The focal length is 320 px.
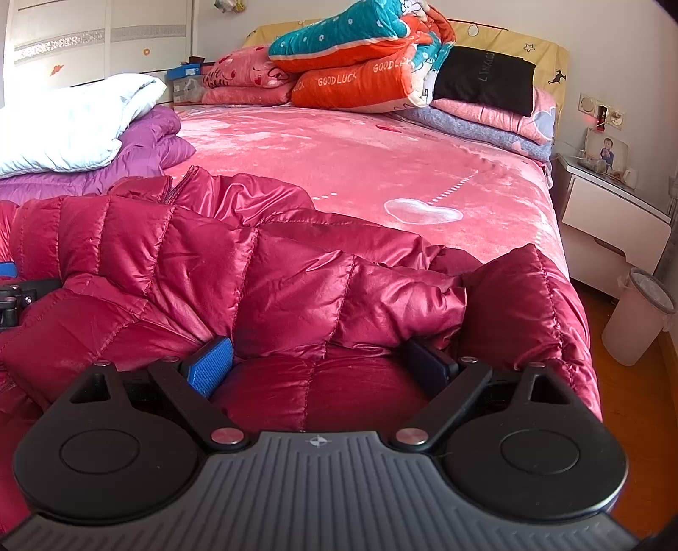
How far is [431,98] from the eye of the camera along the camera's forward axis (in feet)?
2.975

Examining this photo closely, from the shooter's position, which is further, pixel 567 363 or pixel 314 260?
pixel 314 260

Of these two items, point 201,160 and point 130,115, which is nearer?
point 130,115

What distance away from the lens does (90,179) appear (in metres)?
0.232

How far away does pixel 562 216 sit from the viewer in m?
0.875

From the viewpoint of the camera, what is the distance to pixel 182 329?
134mm

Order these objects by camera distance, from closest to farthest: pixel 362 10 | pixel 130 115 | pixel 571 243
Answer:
pixel 130 115
pixel 362 10
pixel 571 243

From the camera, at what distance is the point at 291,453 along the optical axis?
5.2 cm

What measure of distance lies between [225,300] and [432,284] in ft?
0.309

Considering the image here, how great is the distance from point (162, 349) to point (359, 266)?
0.097m

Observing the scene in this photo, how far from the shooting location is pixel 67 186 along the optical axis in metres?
0.224

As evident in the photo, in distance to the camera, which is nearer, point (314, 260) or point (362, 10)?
point (314, 260)

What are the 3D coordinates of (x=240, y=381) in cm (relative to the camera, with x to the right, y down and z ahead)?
(-3.5, 4.3, 11.7)

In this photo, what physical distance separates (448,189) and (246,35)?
2.067 meters

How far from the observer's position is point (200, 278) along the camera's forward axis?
13.5cm

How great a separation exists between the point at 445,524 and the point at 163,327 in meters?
0.138

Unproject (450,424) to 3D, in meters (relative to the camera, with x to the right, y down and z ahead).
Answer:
(0.028, 0.034, 0.061)

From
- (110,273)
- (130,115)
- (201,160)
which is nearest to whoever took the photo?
(110,273)

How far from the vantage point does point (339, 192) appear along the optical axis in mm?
352

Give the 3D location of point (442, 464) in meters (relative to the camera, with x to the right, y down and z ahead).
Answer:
(0.022, 0.036, 0.049)

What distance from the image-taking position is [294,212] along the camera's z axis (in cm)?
21.5

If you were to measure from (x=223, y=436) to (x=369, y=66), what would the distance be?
1106 mm

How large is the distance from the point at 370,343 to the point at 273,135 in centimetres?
56.9
